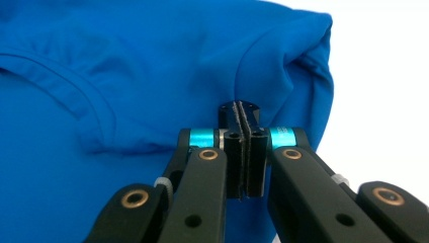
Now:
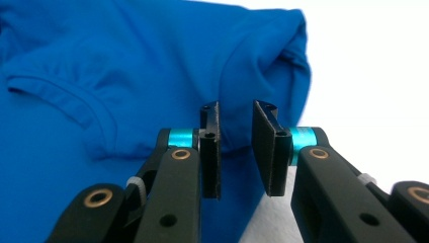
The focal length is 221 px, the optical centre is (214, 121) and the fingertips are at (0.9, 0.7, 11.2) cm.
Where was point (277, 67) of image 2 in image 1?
[296, 74]
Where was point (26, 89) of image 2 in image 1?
[11, 69]
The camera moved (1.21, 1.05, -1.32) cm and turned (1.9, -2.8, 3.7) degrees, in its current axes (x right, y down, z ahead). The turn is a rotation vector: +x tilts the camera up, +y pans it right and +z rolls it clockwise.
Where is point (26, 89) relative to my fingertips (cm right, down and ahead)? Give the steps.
In image 1: (11, 69)
Lens distortion: small
Without the rotation = (11, 69) rotated by (-1.9, 2.8, -3.7) degrees = (29, 91)
Shift in x = 29 - 26 = 3 px, too small to triangulate
Depth ≈ 19.0 cm
Right of the camera = (x - centre x) × depth / focal length = (26 - 214) × 19.0 / 221 = -16.2 cm
Down from the camera = (y - centre y) × depth / focal length = (89 - 121) × 19.0 / 221 = -2.8 cm
From the fingertips = (right, down, depth) - fingertips = (-16.2, -2.8, 19.0) - (0.9, 0.7, 11.2) = (-17.1, -3.5, 7.8) cm
Would closing now pinch that exact spot? no
